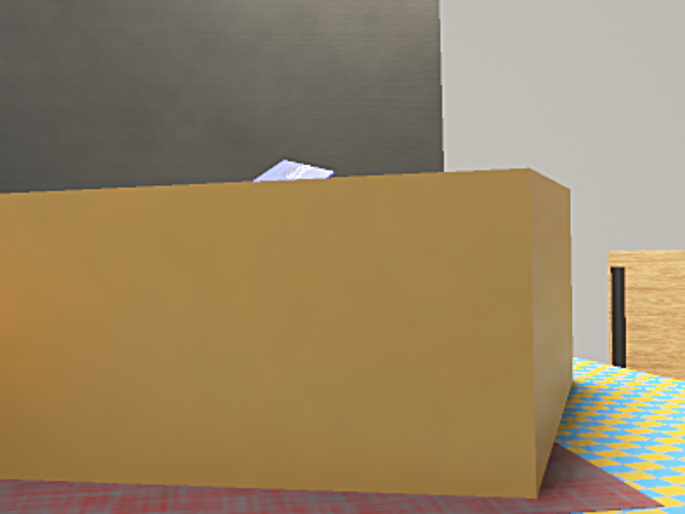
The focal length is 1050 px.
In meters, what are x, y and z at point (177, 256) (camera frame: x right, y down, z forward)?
(-0.065, 0.000, 0.416)

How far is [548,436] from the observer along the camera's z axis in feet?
1.478

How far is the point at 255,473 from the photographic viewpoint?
16.17 inches

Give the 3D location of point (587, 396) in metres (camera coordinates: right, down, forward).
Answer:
(0.140, 0.080, 0.603)

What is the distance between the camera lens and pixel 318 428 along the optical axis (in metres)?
0.403

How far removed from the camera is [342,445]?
0.401 m

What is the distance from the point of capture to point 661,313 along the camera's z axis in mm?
2075

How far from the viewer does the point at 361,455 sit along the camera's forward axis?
0.399 m

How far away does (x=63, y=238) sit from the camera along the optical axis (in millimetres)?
428

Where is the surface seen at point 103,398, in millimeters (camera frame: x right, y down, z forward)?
(-98, 58, 426)

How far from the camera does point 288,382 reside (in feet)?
1.331

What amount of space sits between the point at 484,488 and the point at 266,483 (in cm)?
8.6

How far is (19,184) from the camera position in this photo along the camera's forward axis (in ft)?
3.029
